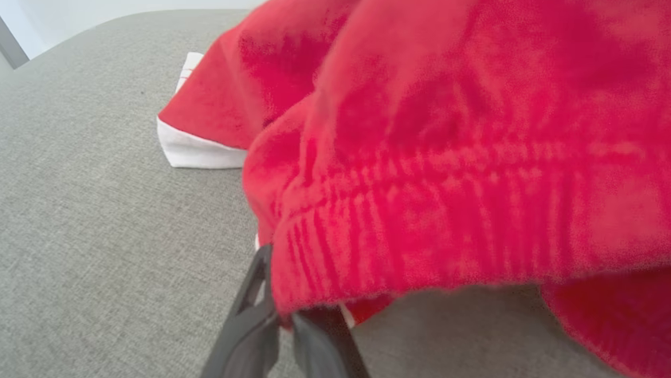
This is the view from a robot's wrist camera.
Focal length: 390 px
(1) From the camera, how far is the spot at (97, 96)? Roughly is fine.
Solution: About 258 millimeters
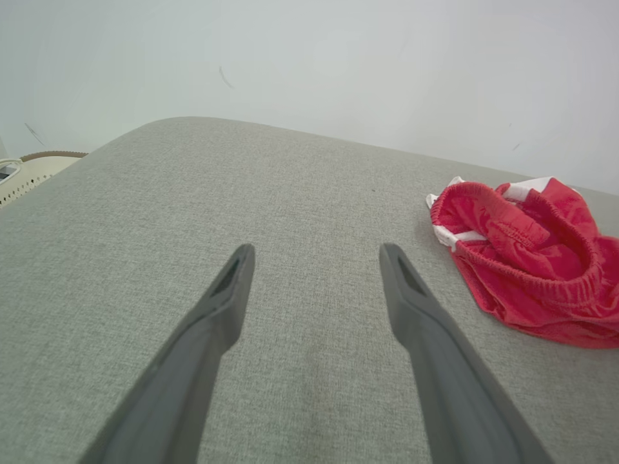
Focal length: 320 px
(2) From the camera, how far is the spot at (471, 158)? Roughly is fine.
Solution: About 579 millimeters
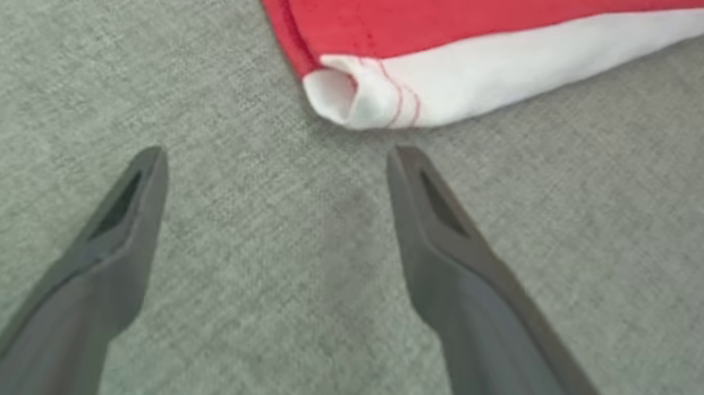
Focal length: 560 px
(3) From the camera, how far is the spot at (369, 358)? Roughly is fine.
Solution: About 101 millimeters
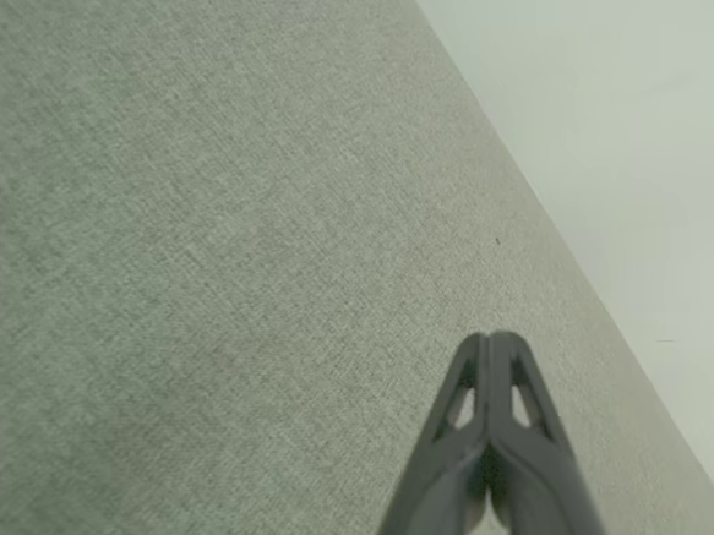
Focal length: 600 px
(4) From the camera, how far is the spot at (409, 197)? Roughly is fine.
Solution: About 284 millimeters
